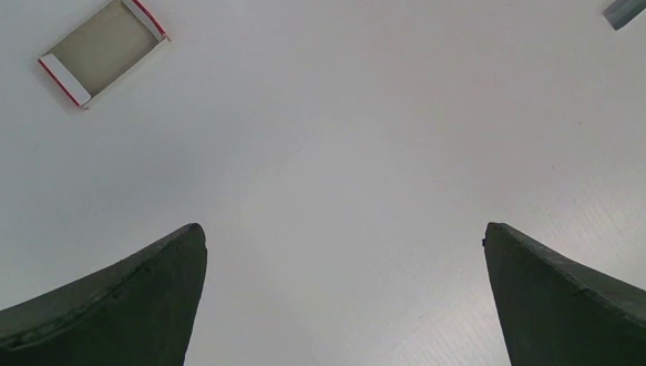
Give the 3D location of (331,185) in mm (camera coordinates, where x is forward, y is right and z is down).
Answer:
(307, 6, 2)

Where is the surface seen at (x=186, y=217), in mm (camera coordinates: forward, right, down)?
(300, -84, 21)

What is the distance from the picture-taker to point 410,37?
0.315 meters

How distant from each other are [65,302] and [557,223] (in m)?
0.305

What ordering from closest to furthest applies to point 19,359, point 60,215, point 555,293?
1. point 19,359
2. point 555,293
3. point 60,215

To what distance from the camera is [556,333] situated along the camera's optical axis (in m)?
0.097

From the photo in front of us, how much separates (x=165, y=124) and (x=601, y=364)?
0.901 feet

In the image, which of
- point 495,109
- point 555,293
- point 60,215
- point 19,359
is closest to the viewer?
point 19,359

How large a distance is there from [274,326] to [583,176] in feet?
0.754

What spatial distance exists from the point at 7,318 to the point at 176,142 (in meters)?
0.229

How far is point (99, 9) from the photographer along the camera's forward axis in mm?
304

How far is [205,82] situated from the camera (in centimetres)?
30.5

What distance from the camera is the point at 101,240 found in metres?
0.297

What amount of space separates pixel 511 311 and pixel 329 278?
18.6 cm

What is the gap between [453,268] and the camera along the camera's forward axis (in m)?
0.309

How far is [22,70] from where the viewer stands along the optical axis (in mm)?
299

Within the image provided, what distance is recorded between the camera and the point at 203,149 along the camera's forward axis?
30.3cm

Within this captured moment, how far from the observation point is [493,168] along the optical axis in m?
0.314

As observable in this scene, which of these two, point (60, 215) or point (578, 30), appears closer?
point (60, 215)

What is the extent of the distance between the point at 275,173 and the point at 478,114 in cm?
14.0

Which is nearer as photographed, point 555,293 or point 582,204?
point 555,293

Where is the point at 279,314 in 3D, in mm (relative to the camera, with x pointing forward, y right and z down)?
(300, -26, 82)

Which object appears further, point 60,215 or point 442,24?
point 442,24
